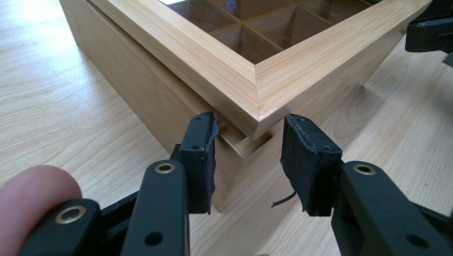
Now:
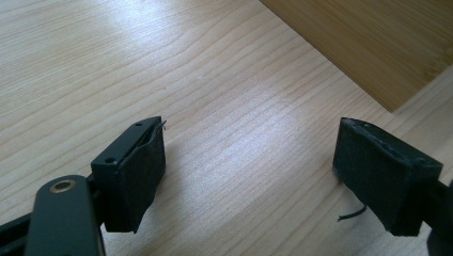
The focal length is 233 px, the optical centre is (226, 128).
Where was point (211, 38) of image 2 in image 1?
[88, 153]
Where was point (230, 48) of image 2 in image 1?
[104, 162]
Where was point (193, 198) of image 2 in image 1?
out of view
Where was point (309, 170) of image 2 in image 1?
out of view
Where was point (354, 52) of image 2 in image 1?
hidden
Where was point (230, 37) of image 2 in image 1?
[105, 151]
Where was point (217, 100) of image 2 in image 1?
hidden
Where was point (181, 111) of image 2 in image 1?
hidden
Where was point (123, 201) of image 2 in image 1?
on the gripper
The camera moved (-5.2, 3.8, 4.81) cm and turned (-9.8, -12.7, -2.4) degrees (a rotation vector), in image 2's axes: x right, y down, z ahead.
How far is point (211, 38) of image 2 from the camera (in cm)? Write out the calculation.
In image 1: (88, 153)
Lens distortion: small
With the camera's turn undone = (88, 153) rotated by (9.8, 12.7, 2.4) degrees = (151, 108)
Shift in y = 108 - 38 = 70 px
Pixels from centre = 108 - 128 = -20 px
Depth = (focal length · move down - pixels from centre · move ahead) / shift = (233 · 3.8 - (-20) · 4.81) / 70 = (885.4 - (-96.2)) / 70 = 981.6 / 70 = 14.0 cm
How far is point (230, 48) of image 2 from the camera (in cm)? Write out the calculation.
In image 1: (104, 162)
Lens distortion: small
With the camera's turn undone = (104, 162) rotated by (9.8, 12.7, 2.4) degrees = (164, 117)
Shift in y = 117 - 48 = 69 px
Pixels from centre = 117 - 128 = -11 px
Depth = (focal length · move down - pixels from centre · move ahead) / shift = (233 · 3.8 - (-11) · 4.81) / 69 = (885.4 - (-52.91)) / 69 = 938.31 / 69 = 13.6 cm
